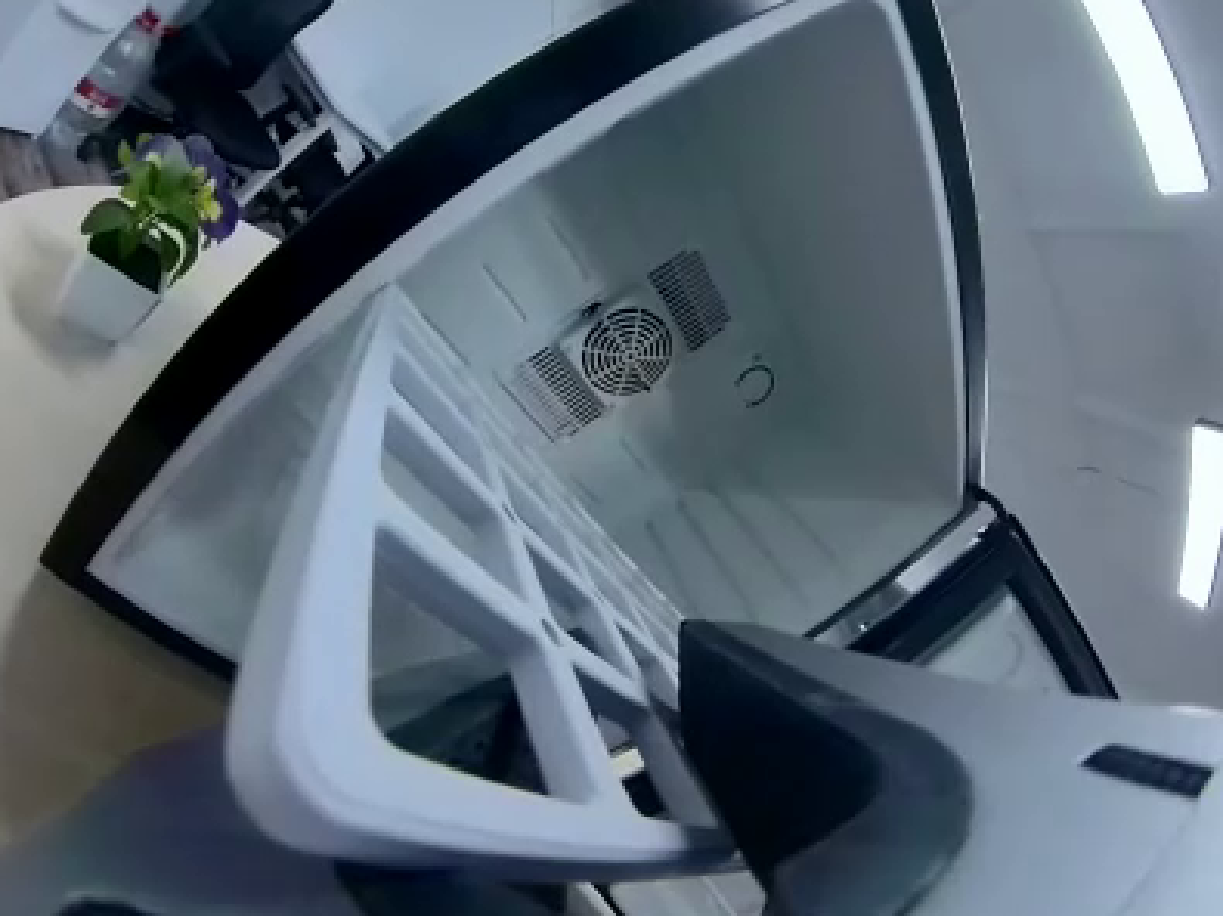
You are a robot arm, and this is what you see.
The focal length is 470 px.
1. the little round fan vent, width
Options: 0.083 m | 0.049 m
0.083 m
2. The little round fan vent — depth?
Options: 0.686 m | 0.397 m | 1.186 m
0.397 m
